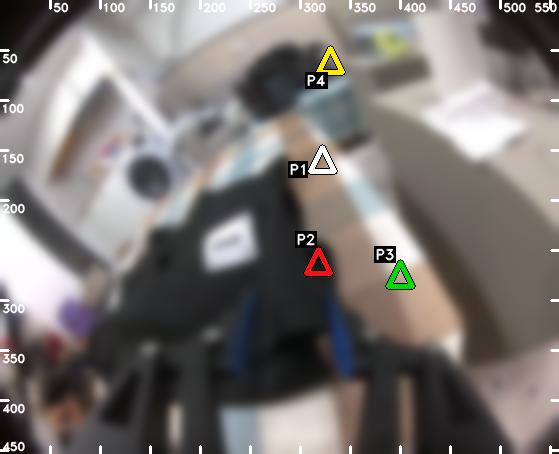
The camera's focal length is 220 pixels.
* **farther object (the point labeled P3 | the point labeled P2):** The point labeled P2.
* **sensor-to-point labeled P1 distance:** 31.1 centimeters.
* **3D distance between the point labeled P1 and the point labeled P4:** 160.0 centimeters.
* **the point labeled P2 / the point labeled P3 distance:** 7.5 centimeters.
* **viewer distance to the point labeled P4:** 122.3 centimeters.
